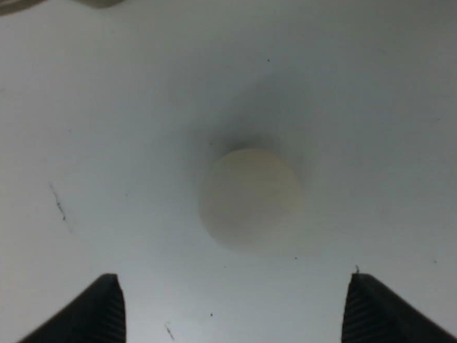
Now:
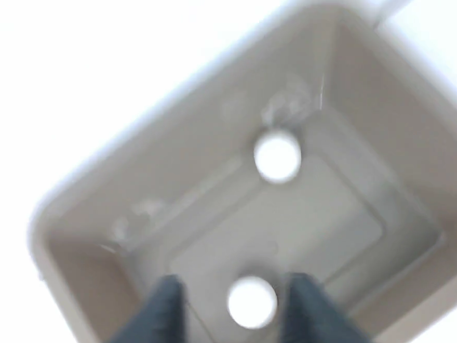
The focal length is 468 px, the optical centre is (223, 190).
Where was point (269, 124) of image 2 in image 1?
out of view
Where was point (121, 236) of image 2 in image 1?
out of view
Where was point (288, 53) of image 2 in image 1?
out of view
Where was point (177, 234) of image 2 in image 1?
out of view
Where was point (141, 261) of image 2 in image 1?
out of view
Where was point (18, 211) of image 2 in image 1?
out of view
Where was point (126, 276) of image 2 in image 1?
out of view
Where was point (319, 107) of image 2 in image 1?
out of view
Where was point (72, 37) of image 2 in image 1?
out of view
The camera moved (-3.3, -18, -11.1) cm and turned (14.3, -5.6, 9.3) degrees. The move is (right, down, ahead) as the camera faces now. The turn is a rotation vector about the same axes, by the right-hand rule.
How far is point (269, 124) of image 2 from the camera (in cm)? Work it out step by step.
Match in image 1: out of view, so can't triangulate
Depth ≈ 39.5 cm
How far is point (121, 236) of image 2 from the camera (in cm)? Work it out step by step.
Match in image 1: out of view, so can't triangulate
Depth ≈ 38.9 cm
